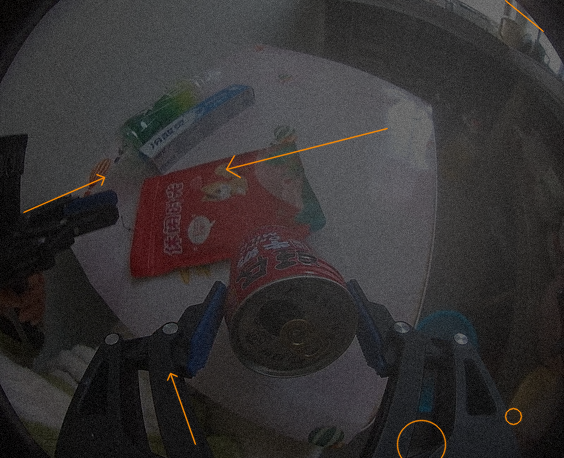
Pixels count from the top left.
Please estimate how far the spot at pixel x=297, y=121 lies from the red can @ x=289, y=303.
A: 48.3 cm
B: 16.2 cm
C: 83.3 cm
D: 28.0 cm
D
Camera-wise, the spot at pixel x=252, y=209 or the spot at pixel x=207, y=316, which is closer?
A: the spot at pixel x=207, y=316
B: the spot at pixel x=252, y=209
A
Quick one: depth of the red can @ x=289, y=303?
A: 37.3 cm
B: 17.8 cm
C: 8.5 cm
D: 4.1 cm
C
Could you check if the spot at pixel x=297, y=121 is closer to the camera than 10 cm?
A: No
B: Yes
A
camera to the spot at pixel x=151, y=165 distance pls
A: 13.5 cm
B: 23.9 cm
B
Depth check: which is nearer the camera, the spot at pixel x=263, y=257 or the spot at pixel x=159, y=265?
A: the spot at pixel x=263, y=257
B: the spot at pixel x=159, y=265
A
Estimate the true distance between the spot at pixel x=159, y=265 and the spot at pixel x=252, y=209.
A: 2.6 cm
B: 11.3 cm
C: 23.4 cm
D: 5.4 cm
B
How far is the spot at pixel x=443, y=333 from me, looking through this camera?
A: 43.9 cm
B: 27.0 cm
A
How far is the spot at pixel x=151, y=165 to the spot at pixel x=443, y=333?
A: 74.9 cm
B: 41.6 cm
A
